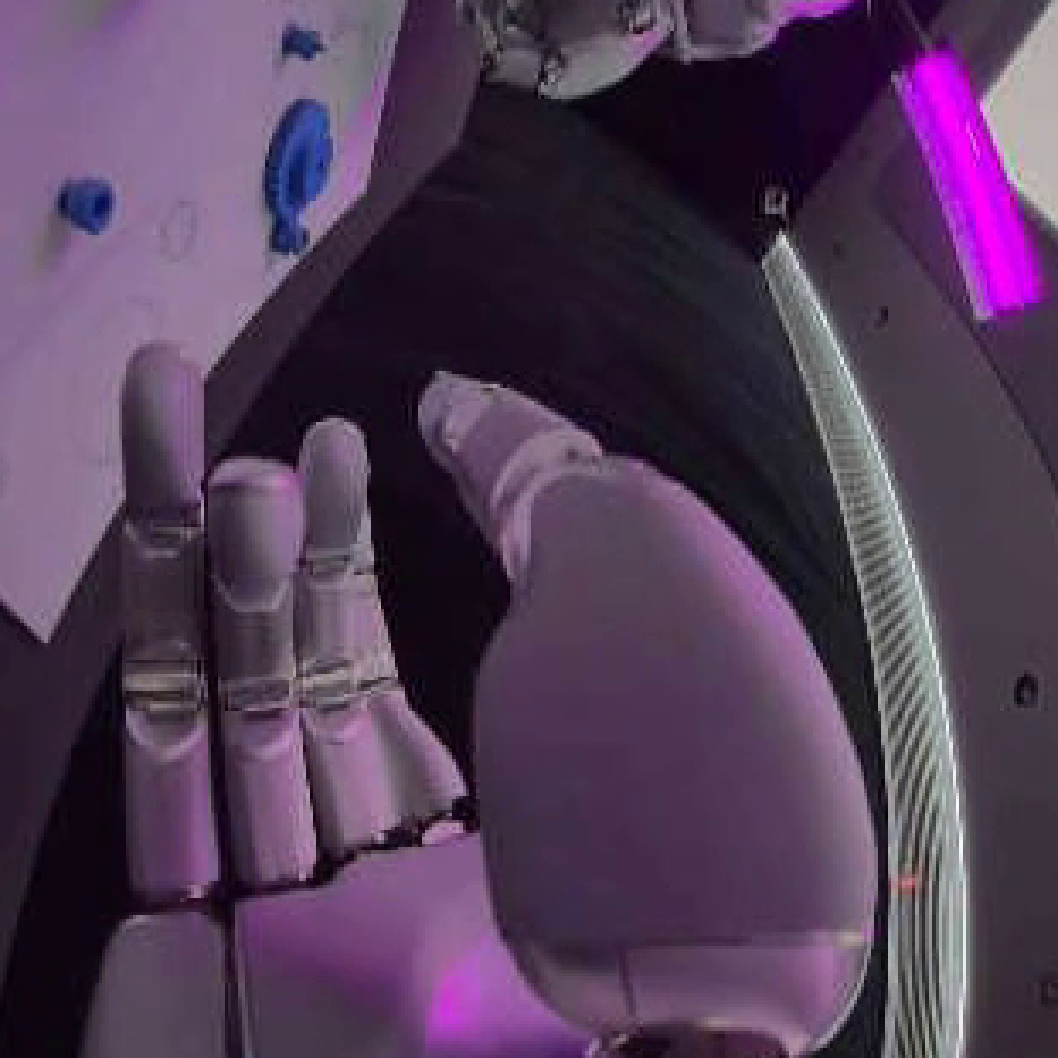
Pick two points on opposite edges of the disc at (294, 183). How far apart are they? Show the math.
True span ≈ 8.1 cm
Opposite edges: (283, 254), (309, 100)
Apparent span = √((309 - 283)² + (254 - 100)²) = 156 px
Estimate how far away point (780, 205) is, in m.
1.94
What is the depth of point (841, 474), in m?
1.44
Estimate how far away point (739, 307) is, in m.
1.72
